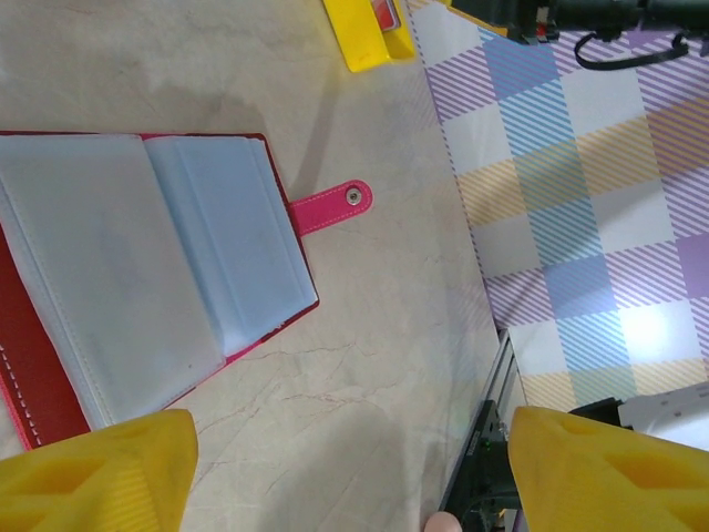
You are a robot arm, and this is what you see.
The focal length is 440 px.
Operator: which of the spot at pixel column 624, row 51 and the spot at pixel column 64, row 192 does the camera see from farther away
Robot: spot at pixel column 624, row 51
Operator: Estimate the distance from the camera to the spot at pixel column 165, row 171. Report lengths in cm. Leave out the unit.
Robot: 17.8
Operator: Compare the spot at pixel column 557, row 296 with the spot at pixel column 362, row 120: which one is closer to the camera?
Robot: spot at pixel column 362, row 120
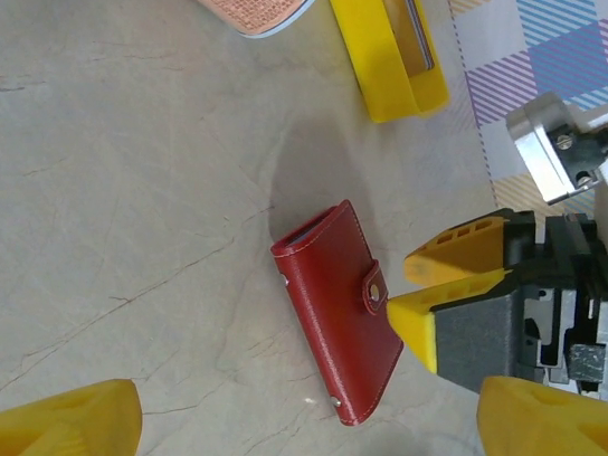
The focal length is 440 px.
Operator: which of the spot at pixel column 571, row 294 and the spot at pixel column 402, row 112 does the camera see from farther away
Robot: spot at pixel column 402, row 112
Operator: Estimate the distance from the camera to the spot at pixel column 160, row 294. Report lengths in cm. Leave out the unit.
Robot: 17.1
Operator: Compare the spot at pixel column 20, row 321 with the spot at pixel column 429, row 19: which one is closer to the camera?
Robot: spot at pixel column 20, row 321
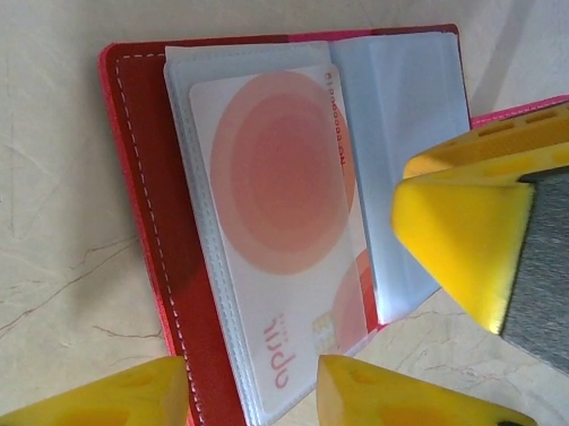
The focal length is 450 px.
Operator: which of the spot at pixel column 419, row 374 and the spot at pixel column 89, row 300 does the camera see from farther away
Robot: spot at pixel column 419, row 374
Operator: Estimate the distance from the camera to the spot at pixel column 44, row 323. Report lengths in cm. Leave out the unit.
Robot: 8.8
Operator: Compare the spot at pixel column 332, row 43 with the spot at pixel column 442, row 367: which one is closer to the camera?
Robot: spot at pixel column 332, row 43
